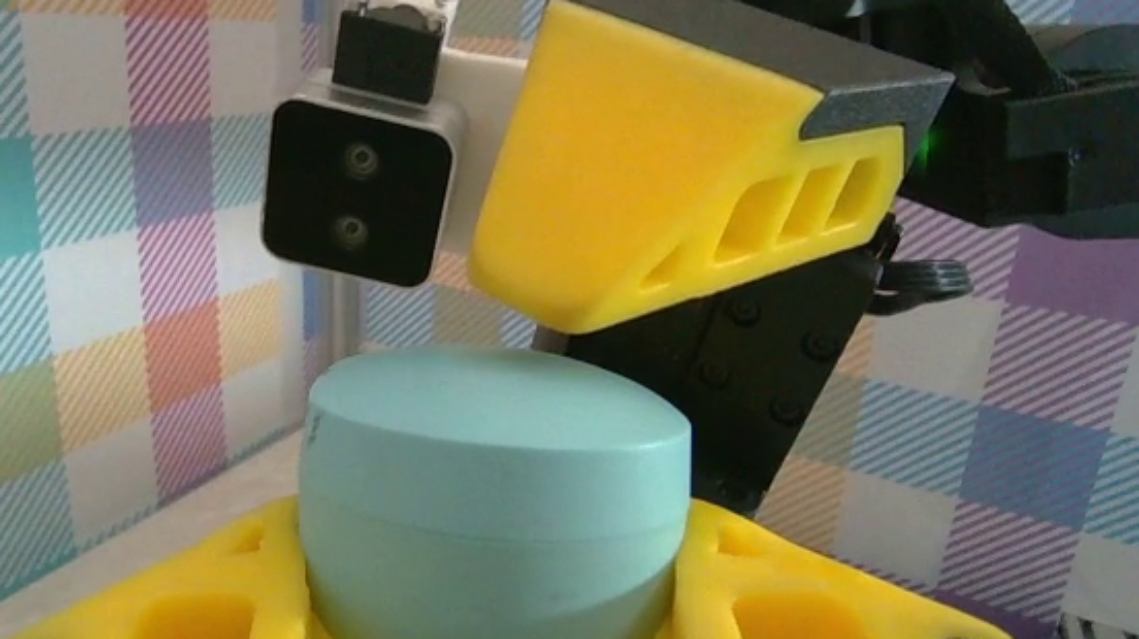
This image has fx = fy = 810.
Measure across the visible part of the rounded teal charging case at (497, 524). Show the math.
Physical size ≈ 3.4 cm
Opposite edges: (300, 517), (683, 532)
Size in the image = √((683 - 300)² + (532 - 517)²) = 383 px
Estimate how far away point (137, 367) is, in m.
0.714
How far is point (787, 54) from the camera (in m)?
0.094
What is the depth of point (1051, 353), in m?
0.625
